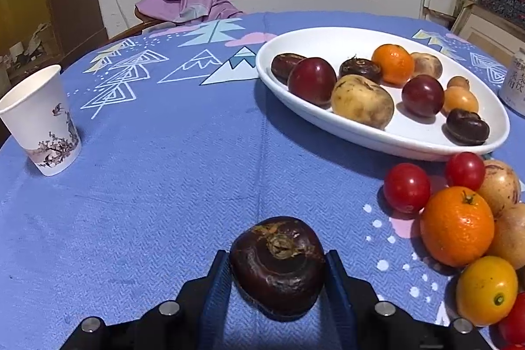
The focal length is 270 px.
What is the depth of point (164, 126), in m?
0.218
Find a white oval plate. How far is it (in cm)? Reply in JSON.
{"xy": [410, 140], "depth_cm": 14.3}
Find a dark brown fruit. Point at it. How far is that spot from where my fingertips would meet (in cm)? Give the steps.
Where the fingertips would meet: pixel (275, 262), depth ~ 13.1 cm
Dark brown fruit: pixel (276, 259), depth ~ 10.9 cm
Forward = object depth - fingertip depth = 10.9 - 13.1 = -2.2 cm
Right of the fingertips ~ 0.0 cm
Down from the fingertips ~ -0.7 cm
Total distance = sqrt(forward**2 + right**2 + down**2) = sqrt((-2.2)**2 + 0.0**2 + (-0.7)**2) = 2.3 cm
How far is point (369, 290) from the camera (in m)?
0.088
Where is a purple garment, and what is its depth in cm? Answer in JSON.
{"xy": [181, 4], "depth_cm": 78.9}
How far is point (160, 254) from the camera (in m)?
0.138
